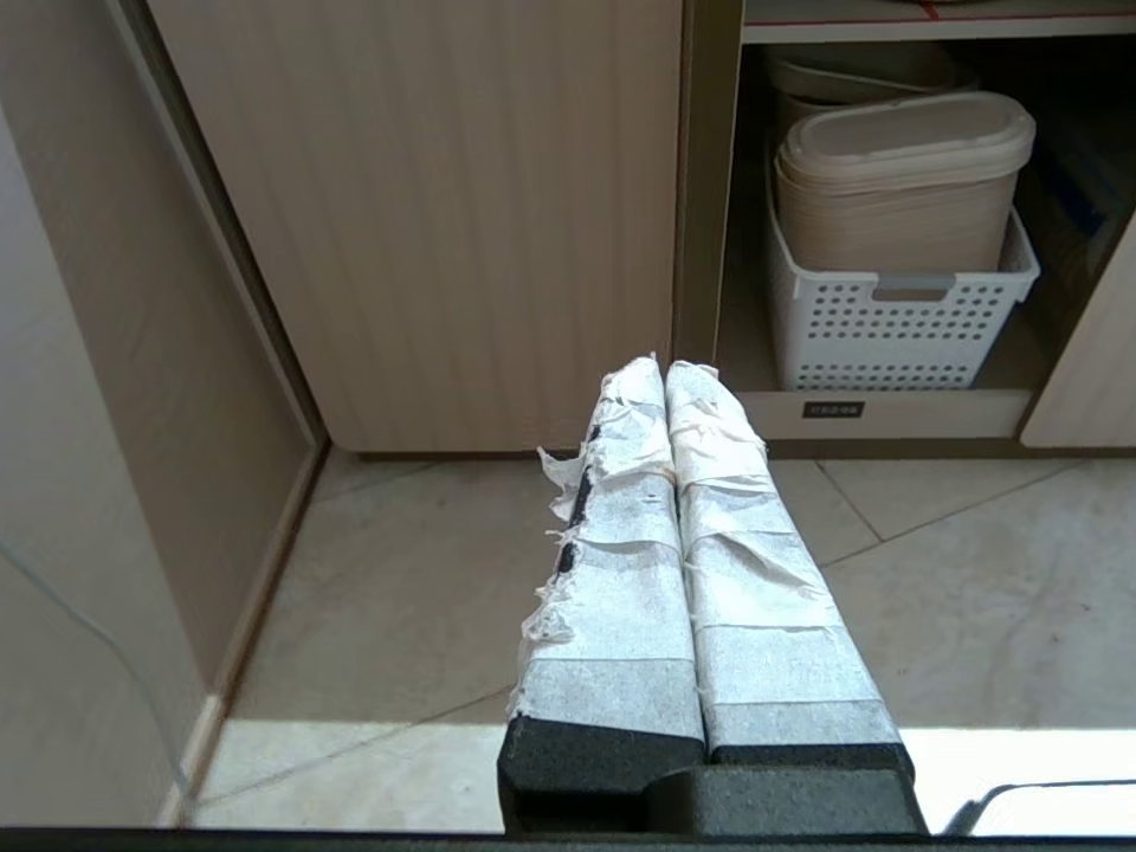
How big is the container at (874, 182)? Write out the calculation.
True span ≈ 22.7 cm
Edge pixels: (776, 182), (1013, 182)
Apparent span = 1013 - 776 = 237 px
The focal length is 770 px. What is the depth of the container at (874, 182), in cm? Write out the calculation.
Depth = focal length × true span / apparent span = 770 × 22.7 / 237 = 73.8 cm
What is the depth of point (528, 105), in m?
0.642
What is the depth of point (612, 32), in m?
0.598
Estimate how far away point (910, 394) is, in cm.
90.8
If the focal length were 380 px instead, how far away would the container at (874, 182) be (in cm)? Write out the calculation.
Depth = focal length × true span / apparent span = 380 × 22.7 / 237 = 36.4 cm
